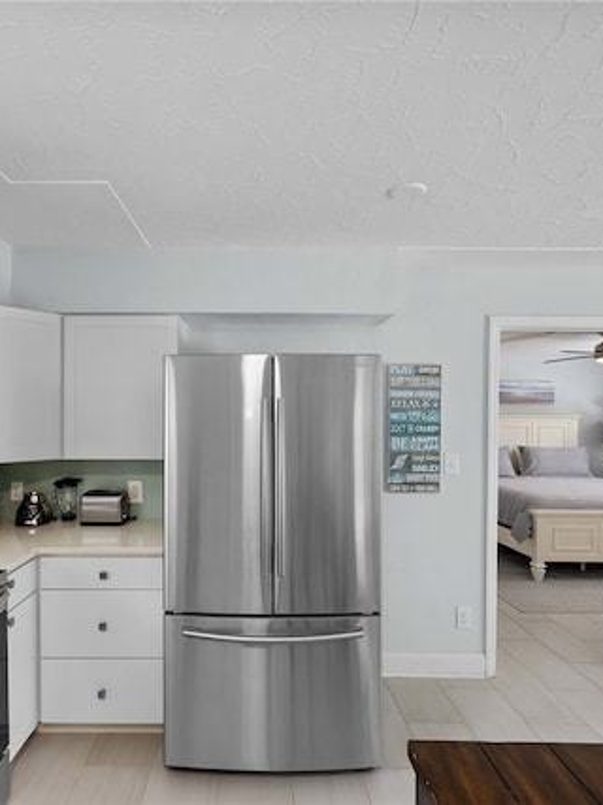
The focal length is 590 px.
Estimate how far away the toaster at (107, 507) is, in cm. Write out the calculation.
Opposite edges: (78, 507), (131, 507)
Real span ≈ 27.4 cm
Span in pixels = 131 - 78 = 53 px
Depth = focal length × real span / span in pixels = 590 × 27.4 / 53 = 305.0 cm
